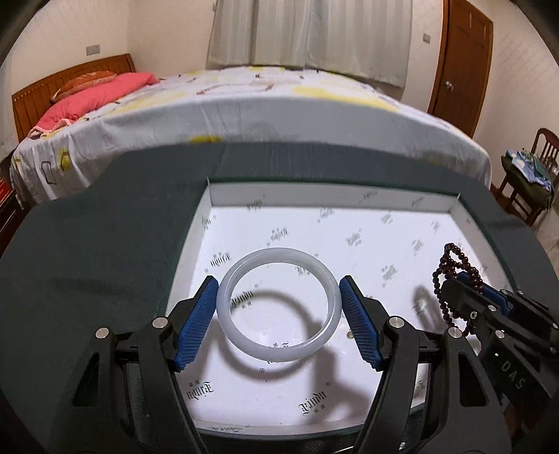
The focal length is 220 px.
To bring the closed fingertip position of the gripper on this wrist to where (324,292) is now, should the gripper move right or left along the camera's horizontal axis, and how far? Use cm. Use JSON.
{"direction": "right", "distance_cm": 3.5}

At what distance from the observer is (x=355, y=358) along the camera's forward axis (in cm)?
12.1

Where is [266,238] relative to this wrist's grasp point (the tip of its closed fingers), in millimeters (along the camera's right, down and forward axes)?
(-12, -23, 68)

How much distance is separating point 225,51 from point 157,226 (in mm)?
1758

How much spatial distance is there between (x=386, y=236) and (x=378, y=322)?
15.3 cm

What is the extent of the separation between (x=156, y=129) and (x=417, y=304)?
0.569 meters

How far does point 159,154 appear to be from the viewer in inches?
14.37

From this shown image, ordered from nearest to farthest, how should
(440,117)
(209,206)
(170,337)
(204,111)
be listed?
1. (170,337)
2. (209,206)
3. (204,111)
4. (440,117)

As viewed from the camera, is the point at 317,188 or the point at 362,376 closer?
the point at 362,376

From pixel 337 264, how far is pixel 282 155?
0.241 metres

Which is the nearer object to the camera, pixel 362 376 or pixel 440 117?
pixel 362 376

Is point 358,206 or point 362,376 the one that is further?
point 358,206

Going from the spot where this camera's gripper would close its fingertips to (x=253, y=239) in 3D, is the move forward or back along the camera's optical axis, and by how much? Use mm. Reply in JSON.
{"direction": "forward", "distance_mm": 66}

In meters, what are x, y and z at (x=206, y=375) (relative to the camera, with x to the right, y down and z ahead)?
(-0.048, 0.097, 0.109)

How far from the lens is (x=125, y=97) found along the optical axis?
28.13 inches

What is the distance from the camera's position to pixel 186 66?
1355 millimetres

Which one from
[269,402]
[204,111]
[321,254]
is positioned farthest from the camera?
[204,111]

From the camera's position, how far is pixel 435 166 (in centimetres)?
39.9

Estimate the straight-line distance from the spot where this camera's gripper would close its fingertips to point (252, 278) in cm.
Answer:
4.2

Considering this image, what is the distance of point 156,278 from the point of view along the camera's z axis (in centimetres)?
16.0

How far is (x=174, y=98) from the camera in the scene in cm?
46.3

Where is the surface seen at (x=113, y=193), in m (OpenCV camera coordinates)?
(-0.244, -0.047, 0.245)

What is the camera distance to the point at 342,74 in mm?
1371

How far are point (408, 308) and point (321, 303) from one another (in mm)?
76

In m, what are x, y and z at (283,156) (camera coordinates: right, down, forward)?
(0.006, -0.119, 0.359)

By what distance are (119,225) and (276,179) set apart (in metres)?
0.189

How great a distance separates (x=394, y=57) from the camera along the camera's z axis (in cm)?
118.8
